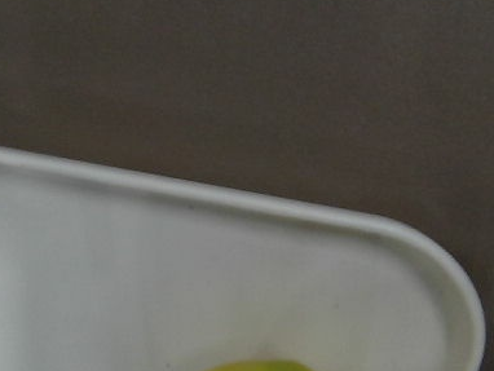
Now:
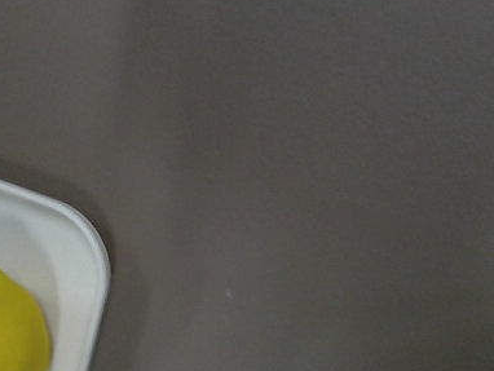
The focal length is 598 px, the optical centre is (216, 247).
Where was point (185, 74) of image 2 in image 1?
out of view
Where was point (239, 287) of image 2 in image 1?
out of view
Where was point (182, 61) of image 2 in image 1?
out of view
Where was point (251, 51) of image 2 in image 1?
out of view
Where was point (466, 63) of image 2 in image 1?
out of view
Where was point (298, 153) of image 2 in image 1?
out of view
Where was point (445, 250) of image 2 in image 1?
out of view
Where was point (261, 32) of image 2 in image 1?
out of view
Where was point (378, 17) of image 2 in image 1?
out of view
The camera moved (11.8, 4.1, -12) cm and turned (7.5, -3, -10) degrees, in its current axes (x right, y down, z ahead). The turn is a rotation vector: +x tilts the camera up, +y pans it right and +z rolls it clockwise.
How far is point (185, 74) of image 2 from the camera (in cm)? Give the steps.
Same point in image 1: out of view, so can't triangulate
Estimated depth ≈ 24.9 cm
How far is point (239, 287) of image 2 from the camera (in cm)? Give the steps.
Same point in image 1: out of view, so can't triangulate
Estimated depth ≈ 26.1 cm
